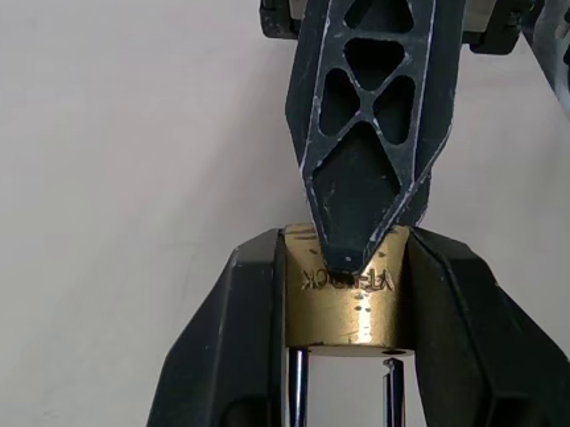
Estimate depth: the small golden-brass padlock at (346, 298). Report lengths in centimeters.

about 9.0cm

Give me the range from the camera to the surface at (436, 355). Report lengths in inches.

about 3.2in

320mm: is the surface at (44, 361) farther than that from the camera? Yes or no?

no

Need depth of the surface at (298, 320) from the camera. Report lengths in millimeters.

about 90mm

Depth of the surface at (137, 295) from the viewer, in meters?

about 0.220m

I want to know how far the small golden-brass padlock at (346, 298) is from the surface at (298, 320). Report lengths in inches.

about 0.4in

